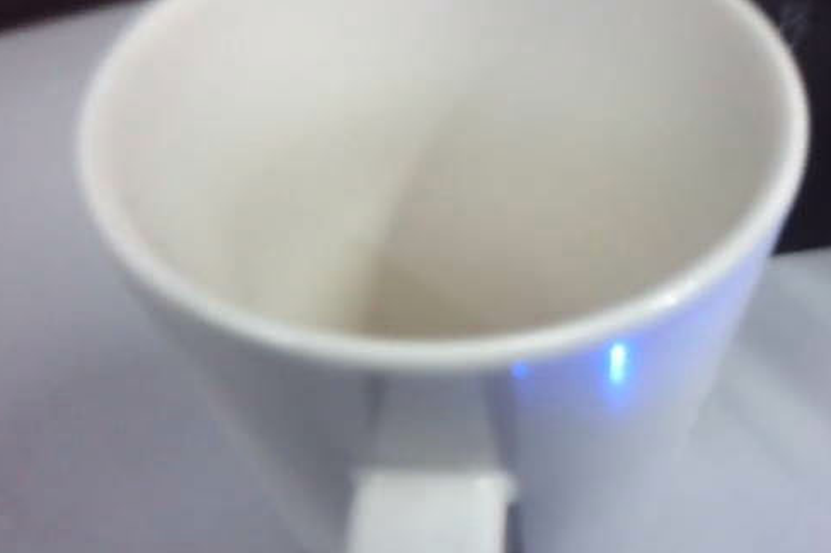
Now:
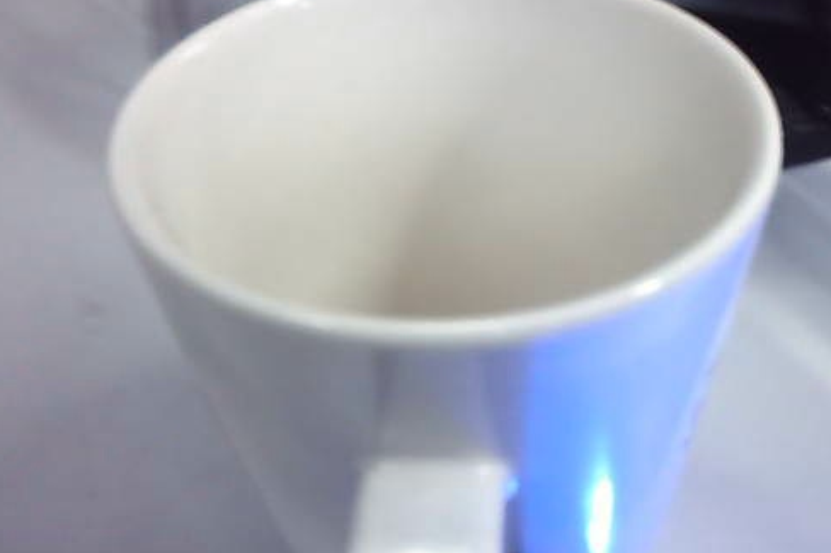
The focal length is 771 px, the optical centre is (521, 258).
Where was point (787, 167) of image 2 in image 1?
out of view
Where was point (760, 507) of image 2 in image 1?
out of view
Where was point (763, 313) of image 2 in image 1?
out of view
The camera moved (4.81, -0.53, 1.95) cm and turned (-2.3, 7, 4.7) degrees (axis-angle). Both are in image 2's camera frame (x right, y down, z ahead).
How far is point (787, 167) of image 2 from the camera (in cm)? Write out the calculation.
Match in image 1: out of view, so can't triangulate
Depth by eye ≈ 32.9 cm
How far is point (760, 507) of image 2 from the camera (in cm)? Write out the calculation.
Match in image 1: out of view, so can't triangulate
Depth by eye ≈ 22.3 cm
